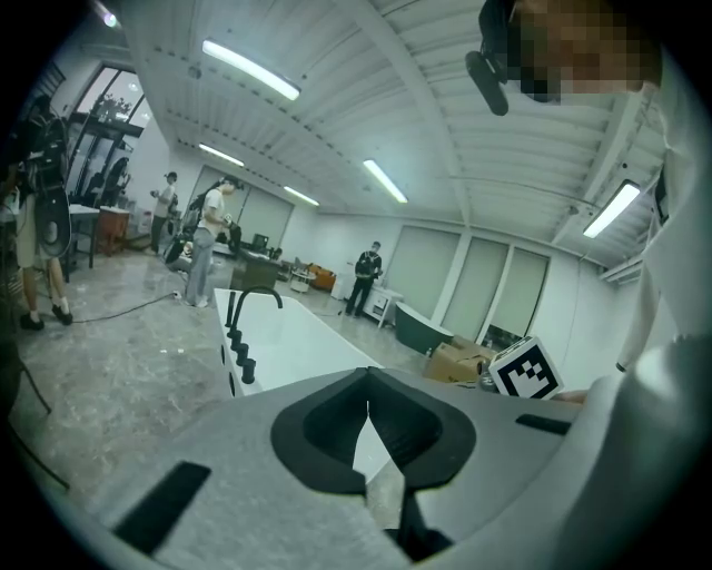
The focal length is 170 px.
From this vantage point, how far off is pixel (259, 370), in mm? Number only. 1059
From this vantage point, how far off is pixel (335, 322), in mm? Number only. 3015
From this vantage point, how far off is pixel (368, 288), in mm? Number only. 3617
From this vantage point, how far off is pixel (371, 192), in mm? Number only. 3431
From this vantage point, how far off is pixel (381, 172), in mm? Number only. 2235
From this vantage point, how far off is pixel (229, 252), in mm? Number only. 4547
